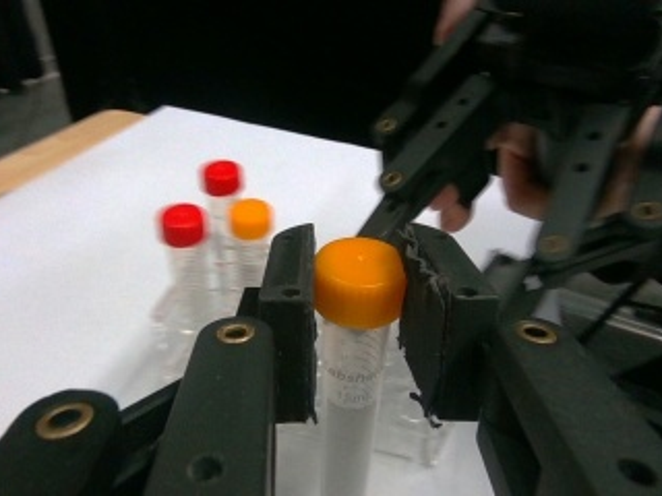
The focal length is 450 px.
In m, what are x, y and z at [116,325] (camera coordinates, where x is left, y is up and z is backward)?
(0.147, -0.053, -0.303)

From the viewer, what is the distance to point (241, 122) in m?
0.587

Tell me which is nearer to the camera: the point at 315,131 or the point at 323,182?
the point at 323,182

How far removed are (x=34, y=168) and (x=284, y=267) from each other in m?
0.532

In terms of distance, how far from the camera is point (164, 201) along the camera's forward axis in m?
0.427

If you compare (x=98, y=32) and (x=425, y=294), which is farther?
(x=98, y=32)

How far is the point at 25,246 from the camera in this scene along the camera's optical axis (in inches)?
14.15

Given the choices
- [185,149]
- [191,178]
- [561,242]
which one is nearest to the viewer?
[561,242]

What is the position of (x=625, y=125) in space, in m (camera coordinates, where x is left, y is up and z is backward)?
(-0.082, 0.034, -0.127)

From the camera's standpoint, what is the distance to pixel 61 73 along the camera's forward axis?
1328 millimetres

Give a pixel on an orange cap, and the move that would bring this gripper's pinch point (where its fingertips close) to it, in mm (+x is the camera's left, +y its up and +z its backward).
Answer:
[358,282], offset (1, 1, 30)

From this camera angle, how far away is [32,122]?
1.932 meters

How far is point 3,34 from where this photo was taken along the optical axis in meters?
2.024

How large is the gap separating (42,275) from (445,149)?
0.321m

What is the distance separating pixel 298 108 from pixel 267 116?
0.112 m

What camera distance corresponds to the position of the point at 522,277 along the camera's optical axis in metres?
0.120

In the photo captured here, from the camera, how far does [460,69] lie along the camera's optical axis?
0.534ft
